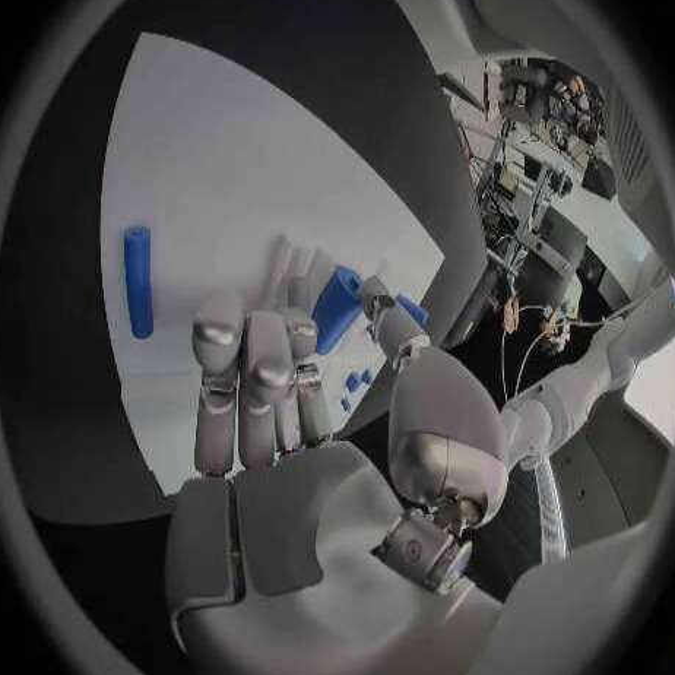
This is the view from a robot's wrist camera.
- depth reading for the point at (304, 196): 4.4 inches
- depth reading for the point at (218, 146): 2.7 inches
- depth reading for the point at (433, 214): 8.2 inches
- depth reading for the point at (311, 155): 3.9 inches
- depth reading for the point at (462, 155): 6.8 inches
